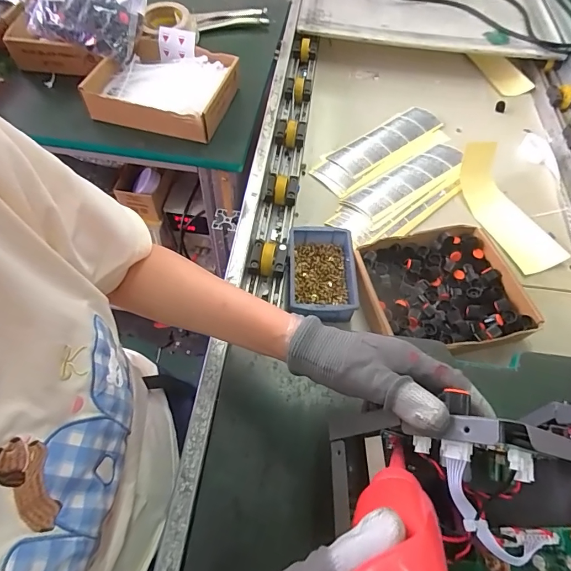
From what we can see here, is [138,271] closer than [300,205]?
Yes

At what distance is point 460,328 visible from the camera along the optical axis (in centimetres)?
54.7

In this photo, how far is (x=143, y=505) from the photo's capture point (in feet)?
1.302

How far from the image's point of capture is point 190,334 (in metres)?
1.309

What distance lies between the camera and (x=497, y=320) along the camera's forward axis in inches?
21.95

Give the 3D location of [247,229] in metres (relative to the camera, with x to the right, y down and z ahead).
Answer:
(-0.054, -0.080, 0.570)

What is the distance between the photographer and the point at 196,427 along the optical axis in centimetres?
41.3

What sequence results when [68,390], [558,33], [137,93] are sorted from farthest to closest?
[558,33]
[137,93]
[68,390]

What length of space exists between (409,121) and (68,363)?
0.821 m

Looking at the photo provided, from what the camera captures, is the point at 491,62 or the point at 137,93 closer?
the point at 137,93

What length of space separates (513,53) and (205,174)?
2.566 ft

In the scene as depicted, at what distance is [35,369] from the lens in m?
0.252

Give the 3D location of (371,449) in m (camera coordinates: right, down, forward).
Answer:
(0.065, 0.123, 0.299)

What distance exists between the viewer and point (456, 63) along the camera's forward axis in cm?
95.0

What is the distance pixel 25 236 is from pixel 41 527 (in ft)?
0.599

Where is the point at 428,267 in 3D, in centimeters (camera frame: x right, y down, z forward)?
(21.7, -2.7, 60.4)

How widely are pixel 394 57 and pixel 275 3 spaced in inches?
12.38

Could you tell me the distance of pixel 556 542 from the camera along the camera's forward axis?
0.244 metres

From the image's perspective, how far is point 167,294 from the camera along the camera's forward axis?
0.372 meters

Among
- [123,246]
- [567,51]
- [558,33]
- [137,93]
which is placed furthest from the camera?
[558,33]

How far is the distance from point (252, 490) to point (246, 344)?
0.150 metres

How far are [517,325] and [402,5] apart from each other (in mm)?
904

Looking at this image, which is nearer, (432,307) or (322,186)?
(432,307)
